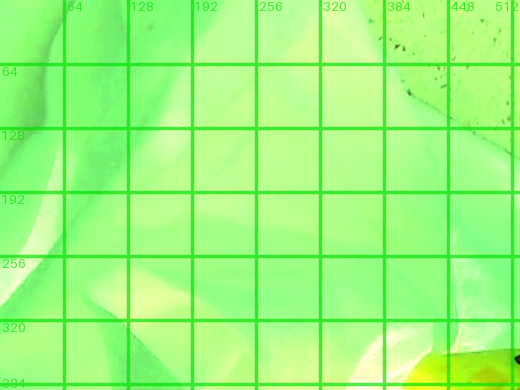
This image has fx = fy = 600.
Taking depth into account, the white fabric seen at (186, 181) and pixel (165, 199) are 0.8 cm apart.
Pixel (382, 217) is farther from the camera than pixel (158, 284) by 6.0 cm.
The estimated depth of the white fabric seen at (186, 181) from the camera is 14.5 cm.
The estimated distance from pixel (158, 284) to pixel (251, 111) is 5.5 cm.
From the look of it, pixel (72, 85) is 14.8 cm from the camera.
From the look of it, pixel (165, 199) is 14.0 cm from the camera.
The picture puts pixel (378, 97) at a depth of 19.7 cm.
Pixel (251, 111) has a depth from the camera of 16.3 cm.
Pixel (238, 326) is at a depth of 14.1 cm.
